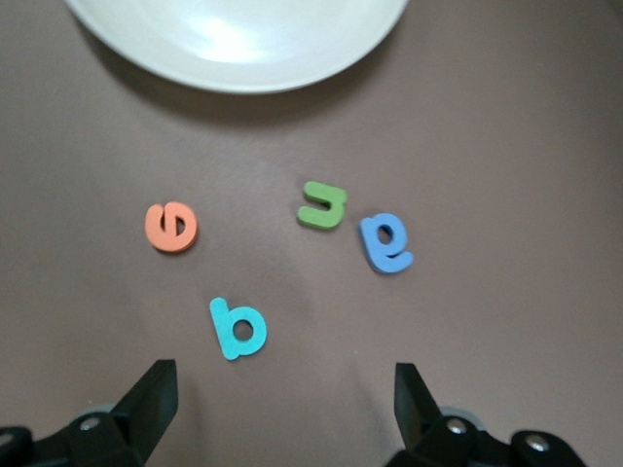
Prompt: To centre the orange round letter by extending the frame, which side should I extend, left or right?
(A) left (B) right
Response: A

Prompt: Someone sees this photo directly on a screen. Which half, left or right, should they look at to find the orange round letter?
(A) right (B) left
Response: B

